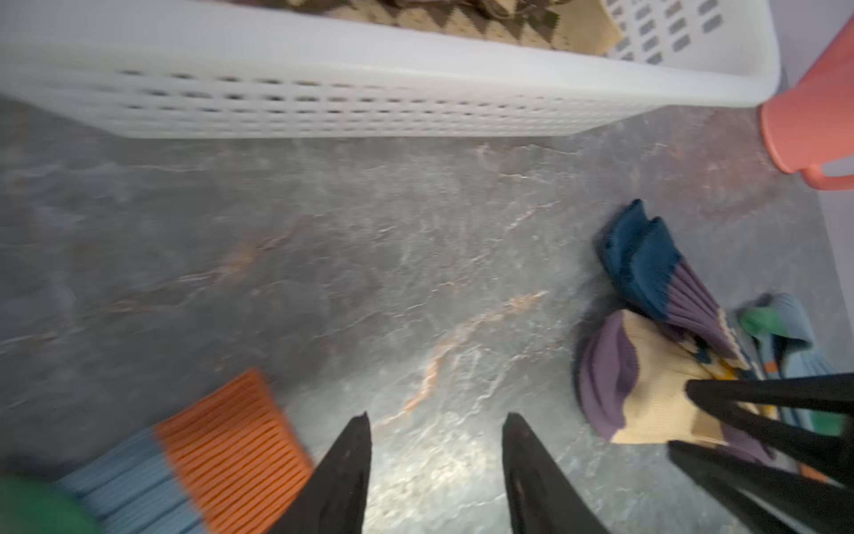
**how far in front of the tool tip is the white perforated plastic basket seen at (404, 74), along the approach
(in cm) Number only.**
2.1

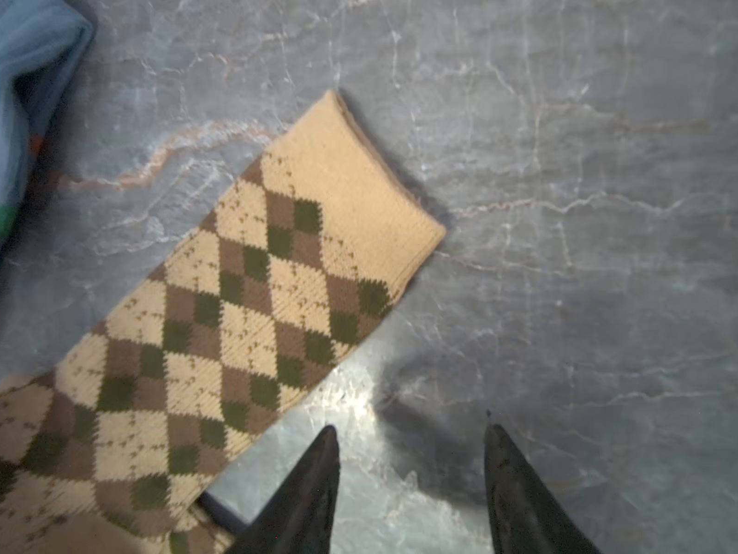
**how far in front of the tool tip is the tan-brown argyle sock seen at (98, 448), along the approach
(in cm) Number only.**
2.3

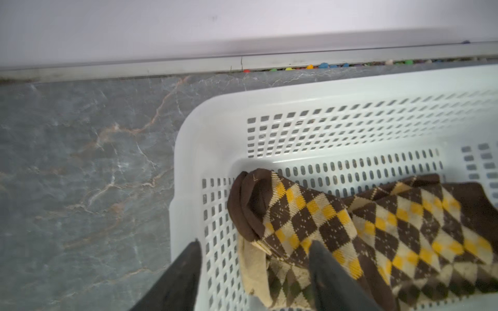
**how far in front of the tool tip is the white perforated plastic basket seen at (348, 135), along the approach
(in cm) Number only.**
11.4

